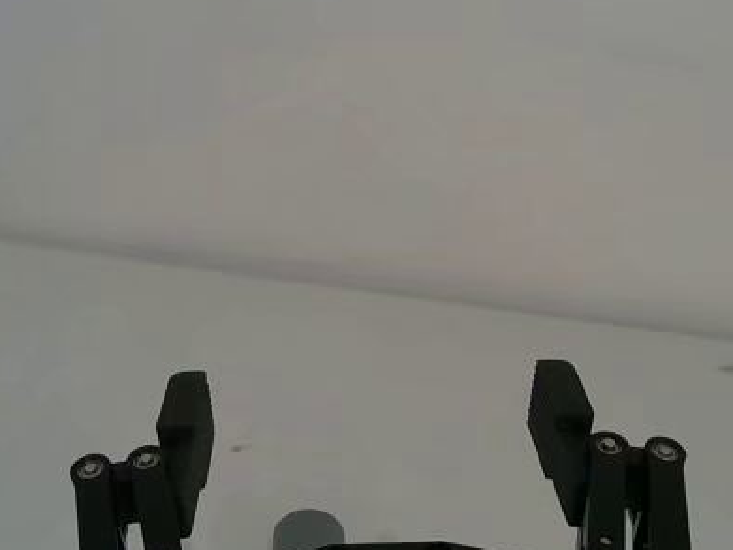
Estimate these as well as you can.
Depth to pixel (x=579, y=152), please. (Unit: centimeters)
43.9 centimeters.
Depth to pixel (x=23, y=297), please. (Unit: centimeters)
46.5 centimeters.
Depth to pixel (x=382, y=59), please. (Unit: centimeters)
42.9 centimeters.
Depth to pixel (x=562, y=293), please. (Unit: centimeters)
48.5 centimeters.
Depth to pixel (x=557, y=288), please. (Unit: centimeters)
48.3 centimeters.
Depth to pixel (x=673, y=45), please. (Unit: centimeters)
40.3 centimeters.
